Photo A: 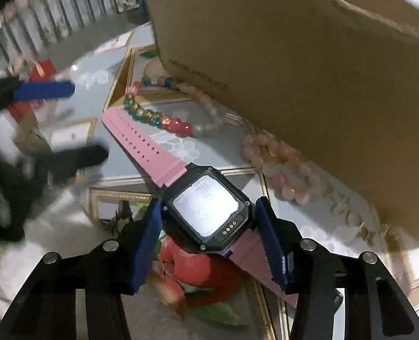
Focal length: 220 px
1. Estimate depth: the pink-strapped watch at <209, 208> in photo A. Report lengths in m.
0.11
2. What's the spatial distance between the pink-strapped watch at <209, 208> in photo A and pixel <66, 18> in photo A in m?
2.50
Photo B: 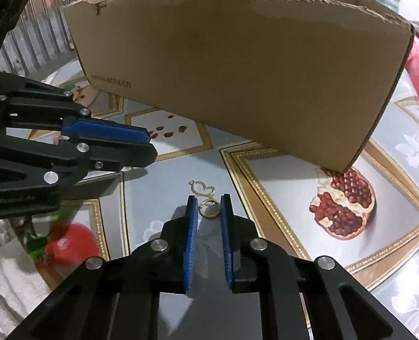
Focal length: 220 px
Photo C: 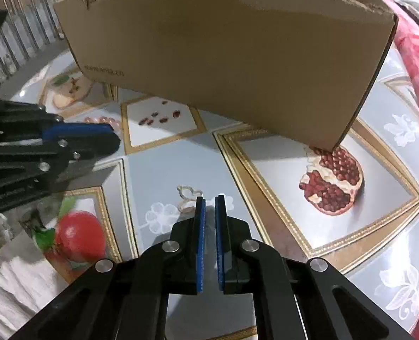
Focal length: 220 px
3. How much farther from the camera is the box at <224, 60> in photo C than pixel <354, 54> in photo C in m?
0.05
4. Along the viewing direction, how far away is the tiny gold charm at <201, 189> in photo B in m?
0.14
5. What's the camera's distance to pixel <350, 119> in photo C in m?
0.12
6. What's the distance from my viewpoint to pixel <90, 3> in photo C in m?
0.12
